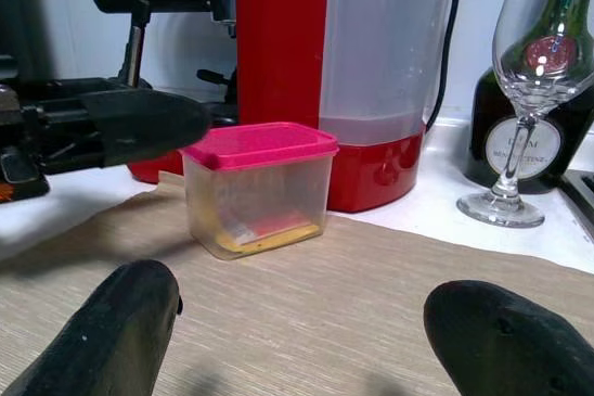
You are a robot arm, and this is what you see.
Input: Quick one: is the container at <255, 178> under 20 cm wide?
Output: yes
Input: Looking at this photo, is the container at <255, 178> or the dark bottle at <560, 130> farther from where the picture was taken?
Output: the dark bottle
Input: How far would I have to move to get from the pink lid at <267, 143> to the dark bottle at <560, 130> in a straight line? Report lengths in centimeters. No need to be exact.
Output: 27 cm
